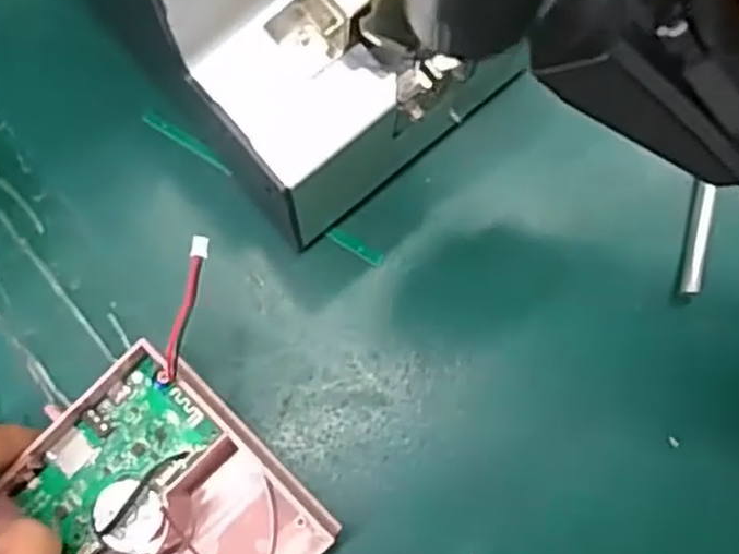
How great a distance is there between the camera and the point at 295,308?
353 mm

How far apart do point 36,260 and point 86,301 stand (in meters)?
0.03

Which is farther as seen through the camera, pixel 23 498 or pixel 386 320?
pixel 386 320

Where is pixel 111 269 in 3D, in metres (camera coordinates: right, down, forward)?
(-0.112, -0.003, 0.352)

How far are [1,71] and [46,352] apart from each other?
0.13 meters

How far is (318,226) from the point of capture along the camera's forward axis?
34.7 centimetres

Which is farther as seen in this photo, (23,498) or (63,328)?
(63,328)

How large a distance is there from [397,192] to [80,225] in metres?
0.14

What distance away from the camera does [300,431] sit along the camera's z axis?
13.42 inches

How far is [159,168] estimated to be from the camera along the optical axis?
0.36 m

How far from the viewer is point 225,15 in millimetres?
283

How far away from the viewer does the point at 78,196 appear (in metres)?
0.36

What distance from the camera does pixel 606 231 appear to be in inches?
14.04

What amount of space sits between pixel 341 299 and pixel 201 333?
6.0 centimetres

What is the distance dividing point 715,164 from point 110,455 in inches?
8.71

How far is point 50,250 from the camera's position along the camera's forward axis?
35.2 cm

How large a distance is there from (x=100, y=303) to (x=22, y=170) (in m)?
0.07

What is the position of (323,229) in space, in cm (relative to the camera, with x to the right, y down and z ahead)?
(-2.1, -1.9, 34.9)

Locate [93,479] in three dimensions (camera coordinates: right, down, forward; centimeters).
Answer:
(-10.4, 7.6, 29.8)

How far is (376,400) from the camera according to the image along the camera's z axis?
0.34 metres
